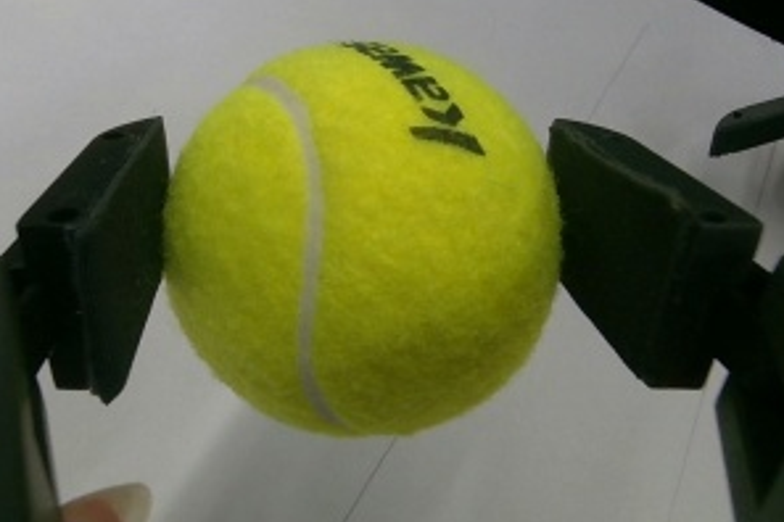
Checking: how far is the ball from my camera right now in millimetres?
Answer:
Roughly 64 mm.
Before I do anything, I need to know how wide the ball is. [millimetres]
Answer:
Roughly 55 mm.
